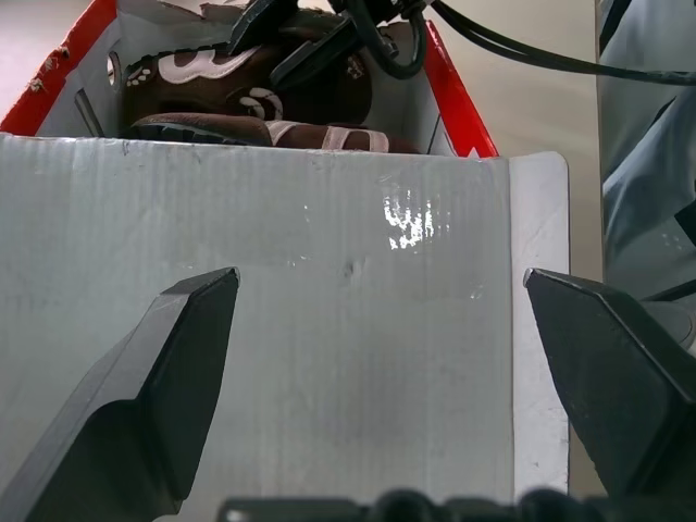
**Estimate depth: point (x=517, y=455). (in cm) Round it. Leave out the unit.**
14

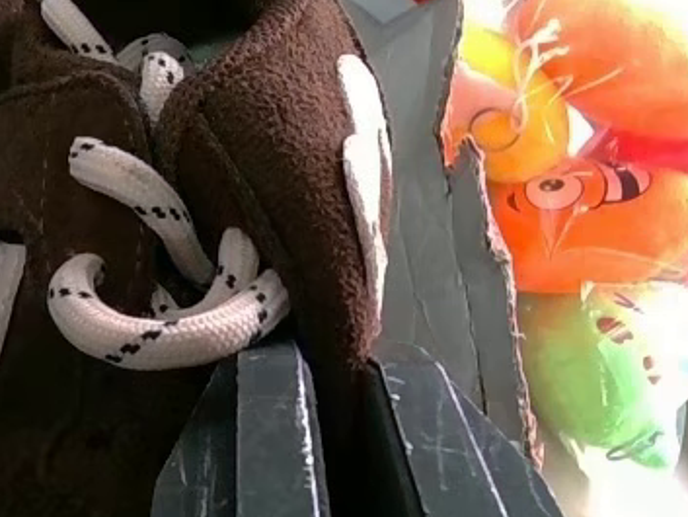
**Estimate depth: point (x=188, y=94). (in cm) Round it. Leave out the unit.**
9

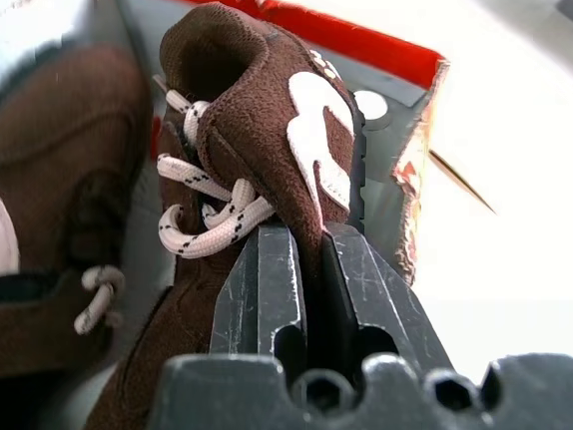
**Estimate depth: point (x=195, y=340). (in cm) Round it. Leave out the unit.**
9

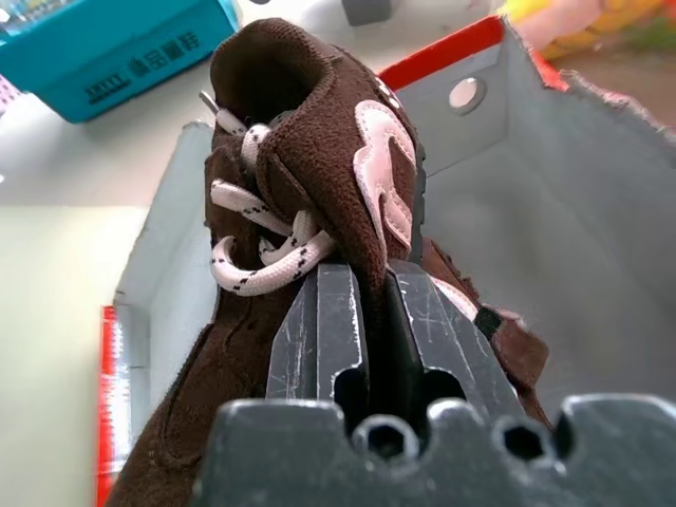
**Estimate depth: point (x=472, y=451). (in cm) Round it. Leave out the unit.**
5

